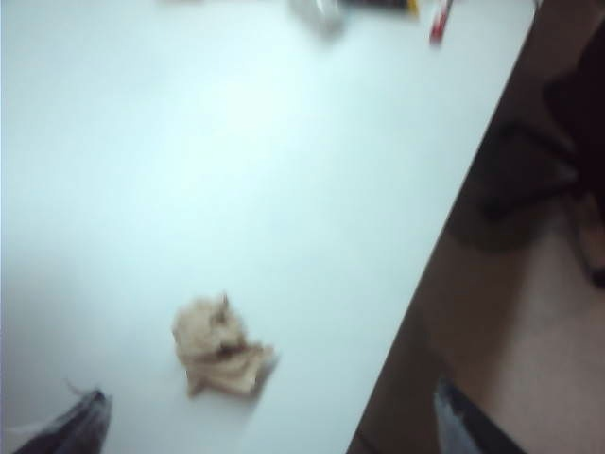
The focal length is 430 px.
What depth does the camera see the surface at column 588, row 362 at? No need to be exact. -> 115 centimetres
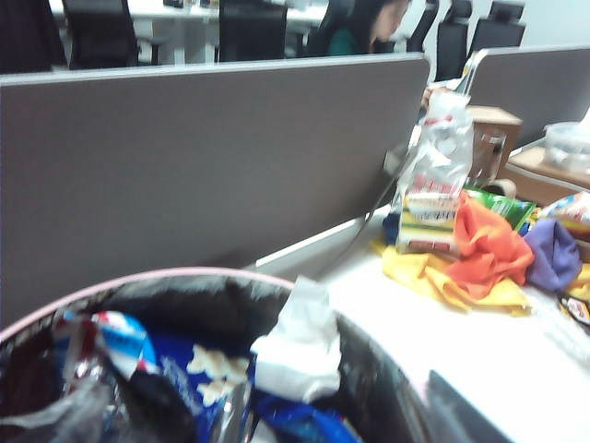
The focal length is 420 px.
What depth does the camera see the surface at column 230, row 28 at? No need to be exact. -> 269 centimetres
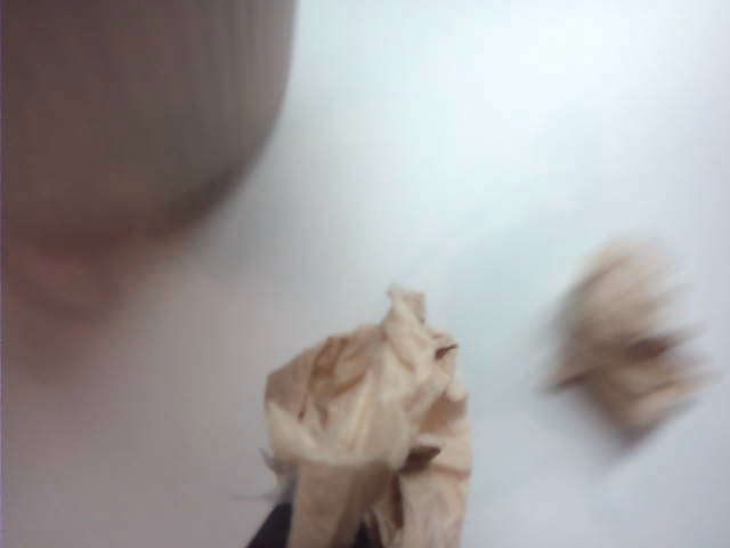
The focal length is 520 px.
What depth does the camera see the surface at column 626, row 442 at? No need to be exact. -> 24 centimetres
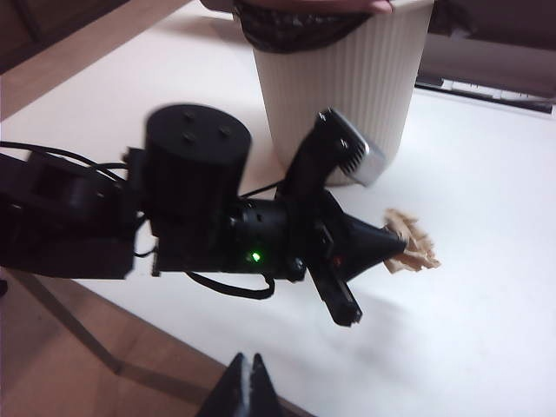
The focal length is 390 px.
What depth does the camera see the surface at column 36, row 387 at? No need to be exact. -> 117 centimetres
